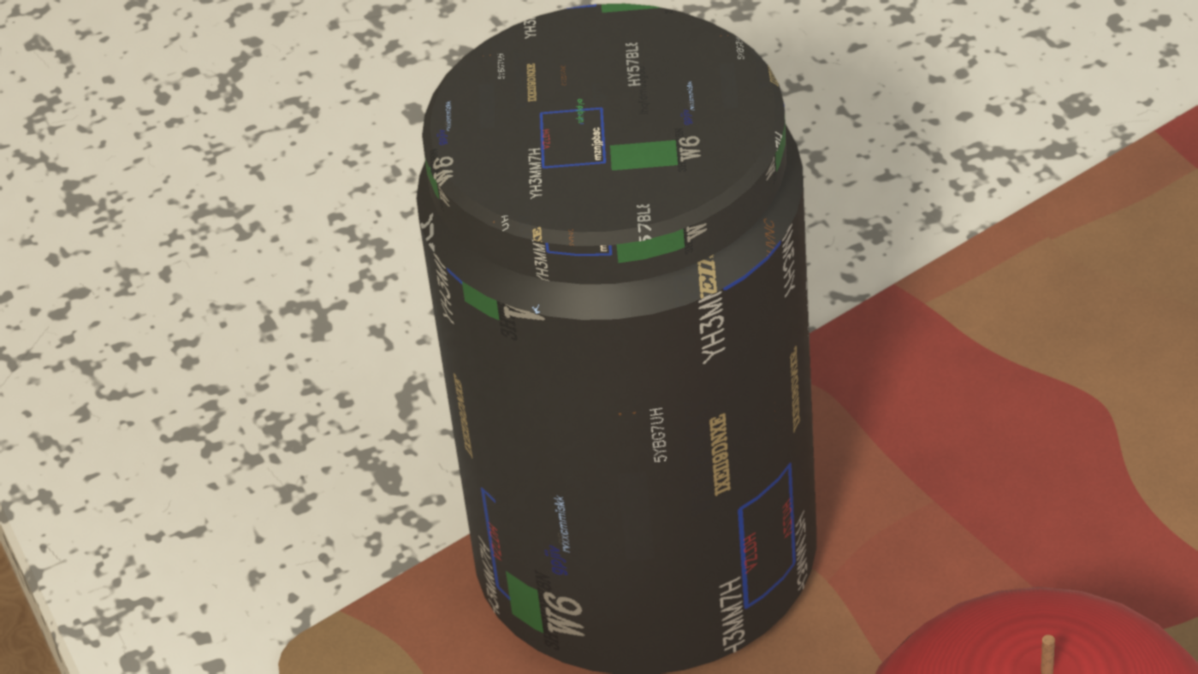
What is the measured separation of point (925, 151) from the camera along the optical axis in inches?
33.20

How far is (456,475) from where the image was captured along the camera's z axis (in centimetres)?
77.1

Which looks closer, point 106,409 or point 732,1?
point 106,409

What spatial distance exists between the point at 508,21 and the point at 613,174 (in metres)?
0.276

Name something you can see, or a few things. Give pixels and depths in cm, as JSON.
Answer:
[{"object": "jar", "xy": [624, 334], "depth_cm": 63.1}]

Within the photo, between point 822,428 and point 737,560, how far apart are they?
87 mm

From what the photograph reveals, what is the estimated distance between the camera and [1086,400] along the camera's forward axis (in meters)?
0.771

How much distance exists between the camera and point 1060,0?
885 mm

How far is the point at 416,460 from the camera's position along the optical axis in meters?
0.776

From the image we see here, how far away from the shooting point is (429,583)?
745 millimetres

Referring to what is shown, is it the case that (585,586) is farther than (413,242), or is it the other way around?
(413,242)

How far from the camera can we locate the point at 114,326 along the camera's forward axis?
81.9cm

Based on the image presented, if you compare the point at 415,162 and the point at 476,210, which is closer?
the point at 476,210

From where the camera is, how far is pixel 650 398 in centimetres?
64.5

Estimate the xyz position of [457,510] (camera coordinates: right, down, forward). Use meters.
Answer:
(-0.036, 0.044, 0.763)

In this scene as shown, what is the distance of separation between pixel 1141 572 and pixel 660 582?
124 millimetres

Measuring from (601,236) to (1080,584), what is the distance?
7.07 inches

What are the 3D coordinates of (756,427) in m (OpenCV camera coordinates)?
(0.035, 0.020, 0.668)
